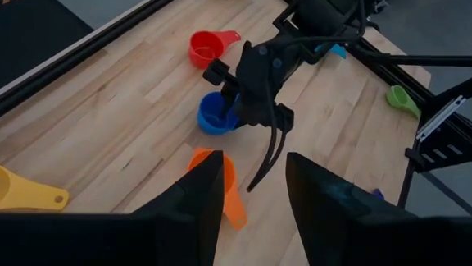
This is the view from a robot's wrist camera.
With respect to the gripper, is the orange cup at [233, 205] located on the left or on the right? left
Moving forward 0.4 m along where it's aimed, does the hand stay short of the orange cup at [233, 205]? Nope.
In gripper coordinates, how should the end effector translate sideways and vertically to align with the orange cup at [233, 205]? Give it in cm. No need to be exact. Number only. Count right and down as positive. -2, 23
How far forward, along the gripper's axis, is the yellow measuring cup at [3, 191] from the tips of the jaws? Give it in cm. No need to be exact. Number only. 21
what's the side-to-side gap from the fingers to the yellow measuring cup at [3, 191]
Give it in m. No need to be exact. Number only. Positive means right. -0.33
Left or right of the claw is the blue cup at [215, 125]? left
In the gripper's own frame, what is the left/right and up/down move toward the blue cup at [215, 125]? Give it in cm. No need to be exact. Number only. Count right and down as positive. -5, 13
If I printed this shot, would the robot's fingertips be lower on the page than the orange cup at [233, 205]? Nope.
